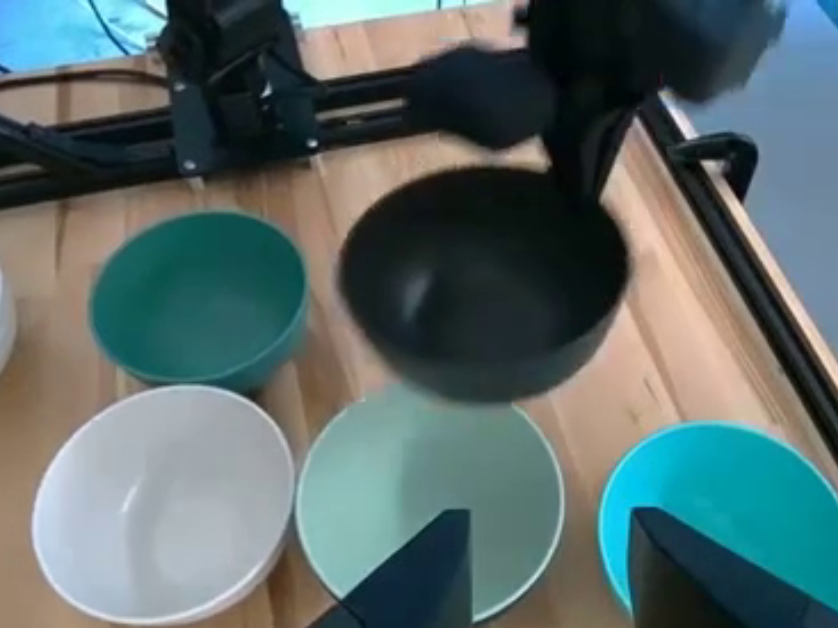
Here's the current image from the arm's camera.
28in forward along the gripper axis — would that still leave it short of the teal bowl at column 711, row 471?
nope
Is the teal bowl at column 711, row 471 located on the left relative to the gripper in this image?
nope
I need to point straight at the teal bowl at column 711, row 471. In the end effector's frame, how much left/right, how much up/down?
right: 5.3in, then down: 5.9in
